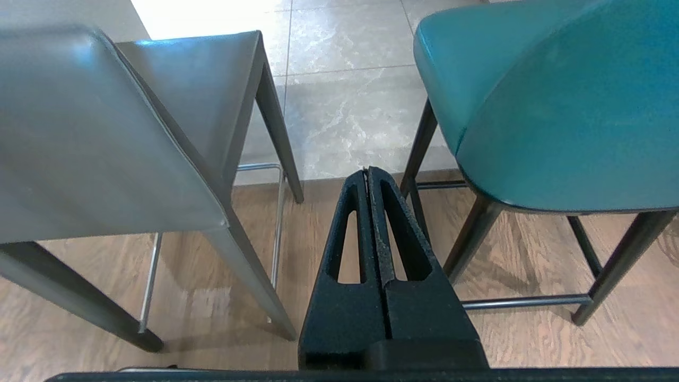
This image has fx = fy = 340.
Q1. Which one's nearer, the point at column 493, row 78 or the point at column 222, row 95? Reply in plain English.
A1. Between the point at column 493, row 78 and the point at column 222, row 95, the one more in the foreground is the point at column 493, row 78.

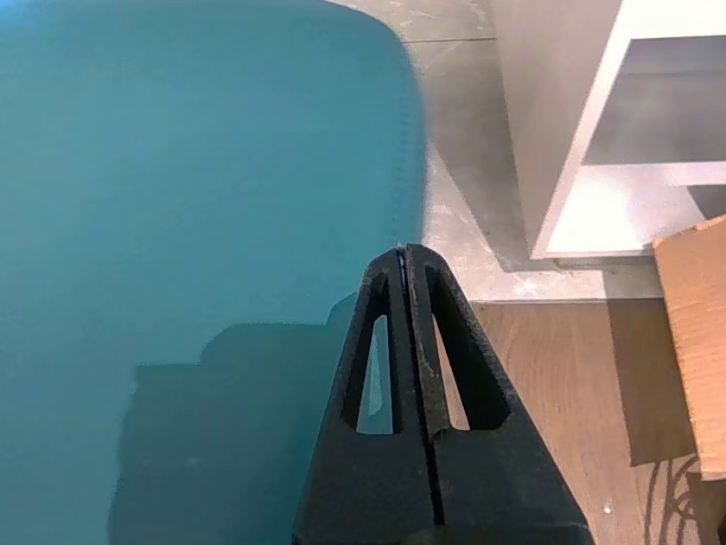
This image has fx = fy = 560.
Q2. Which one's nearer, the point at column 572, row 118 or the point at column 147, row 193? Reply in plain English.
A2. Between the point at column 572, row 118 and the point at column 147, row 193, the one more in the foreground is the point at column 147, row 193.

